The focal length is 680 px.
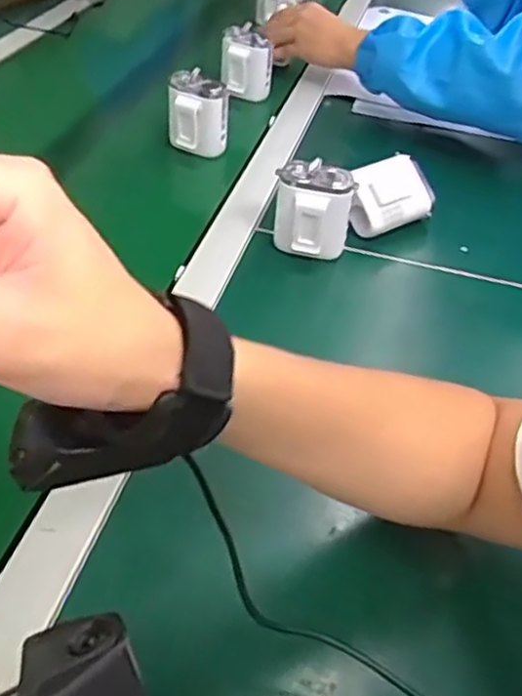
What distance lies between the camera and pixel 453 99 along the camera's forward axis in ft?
2.42

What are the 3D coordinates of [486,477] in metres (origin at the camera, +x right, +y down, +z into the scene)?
(0.123, 0.067, 0.382)

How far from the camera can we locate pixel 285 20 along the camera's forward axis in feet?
2.89

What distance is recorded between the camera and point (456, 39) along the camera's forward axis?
71.7 cm

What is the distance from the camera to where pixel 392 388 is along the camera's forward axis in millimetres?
351

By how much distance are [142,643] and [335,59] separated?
0.72 m

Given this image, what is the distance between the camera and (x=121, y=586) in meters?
0.41

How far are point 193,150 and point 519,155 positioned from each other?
41.4cm

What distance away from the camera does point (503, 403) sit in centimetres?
39.8

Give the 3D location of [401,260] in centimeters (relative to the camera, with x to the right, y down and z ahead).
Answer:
(13.6, -8.8, 65.2)

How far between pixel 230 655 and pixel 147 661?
4.5 centimetres

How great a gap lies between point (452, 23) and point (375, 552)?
23.39 inches

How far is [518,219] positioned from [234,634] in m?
0.52

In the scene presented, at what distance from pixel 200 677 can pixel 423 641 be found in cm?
12.6

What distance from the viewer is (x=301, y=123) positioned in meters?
0.85

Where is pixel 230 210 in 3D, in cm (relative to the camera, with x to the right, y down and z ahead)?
(-3.0, -14.4, 68.7)

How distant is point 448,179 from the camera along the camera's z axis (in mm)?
761

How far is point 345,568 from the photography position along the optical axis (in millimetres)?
428
